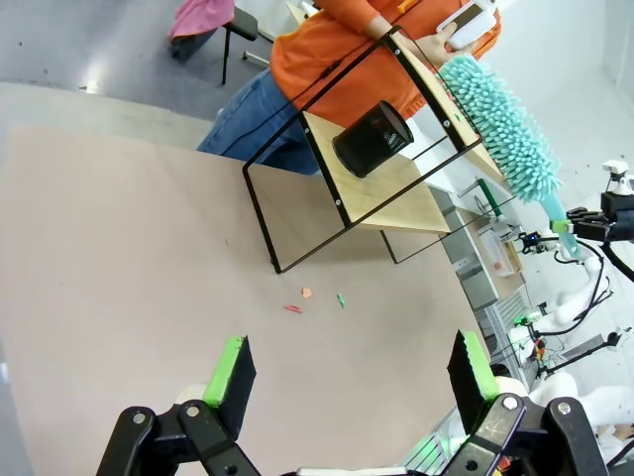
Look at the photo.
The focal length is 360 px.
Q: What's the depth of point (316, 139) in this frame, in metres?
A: 0.545 m
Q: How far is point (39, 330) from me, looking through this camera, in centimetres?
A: 28.2 cm
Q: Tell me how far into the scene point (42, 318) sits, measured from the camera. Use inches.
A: 11.4 in
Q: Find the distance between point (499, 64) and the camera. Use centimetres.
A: 253.7 cm
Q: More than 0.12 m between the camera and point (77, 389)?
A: Yep
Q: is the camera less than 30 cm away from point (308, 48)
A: Nope
